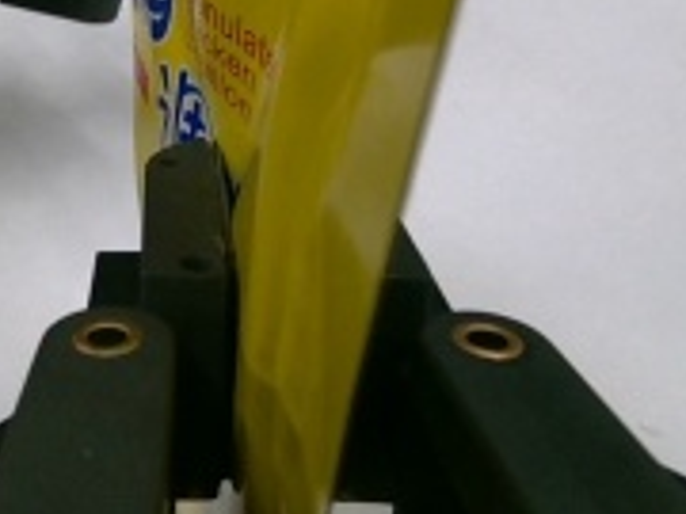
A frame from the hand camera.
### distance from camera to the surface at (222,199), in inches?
Maybe 3.7 in.

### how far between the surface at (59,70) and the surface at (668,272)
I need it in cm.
I'd say 25.7 cm.

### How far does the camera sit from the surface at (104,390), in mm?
Maybe 65 mm.

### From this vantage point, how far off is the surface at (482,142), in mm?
It's 318 mm away.

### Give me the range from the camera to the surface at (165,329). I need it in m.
Close to 0.073 m.

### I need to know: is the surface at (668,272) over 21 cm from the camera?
Yes

